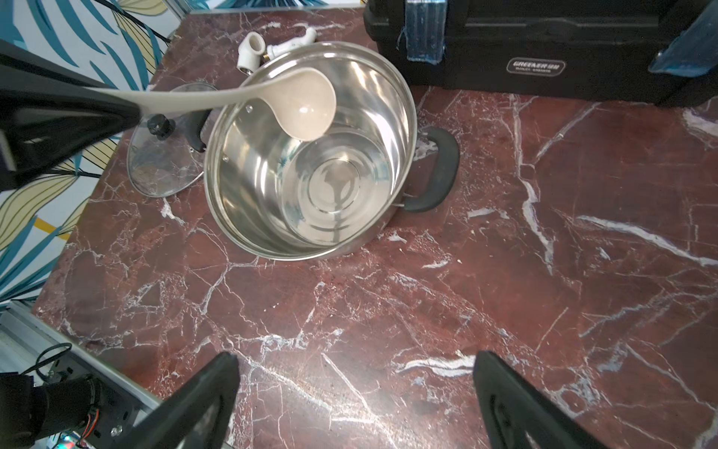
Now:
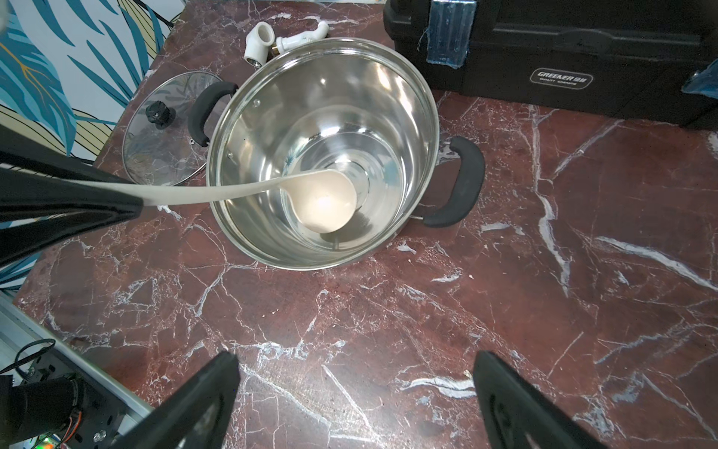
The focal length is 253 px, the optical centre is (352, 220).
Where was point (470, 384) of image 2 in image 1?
[462, 364]
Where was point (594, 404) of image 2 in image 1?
[580, 375]
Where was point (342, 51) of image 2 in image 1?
[325, 54]
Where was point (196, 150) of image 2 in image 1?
[196, 157]
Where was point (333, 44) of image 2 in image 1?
[315, 49]
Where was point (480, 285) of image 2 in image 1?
[468, 268]
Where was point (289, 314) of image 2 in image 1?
[289, 307]
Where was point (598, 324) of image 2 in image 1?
[582, 299]
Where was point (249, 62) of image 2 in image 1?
[242, 71]
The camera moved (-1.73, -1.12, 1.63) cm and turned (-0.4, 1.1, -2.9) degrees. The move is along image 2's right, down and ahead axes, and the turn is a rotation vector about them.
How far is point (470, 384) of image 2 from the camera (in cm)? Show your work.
Same point in image 1: (462, 364)
Lens distortion: small, but non-square pixels can throw off triangulation
Estimated depth ≈ 28.0 cm
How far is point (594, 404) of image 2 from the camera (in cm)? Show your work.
Same point in image 1: (580, 375)
Lens distortion: small, but non-square pixels can throw off triangulation
Estimated depth ≈ 25.3 cm
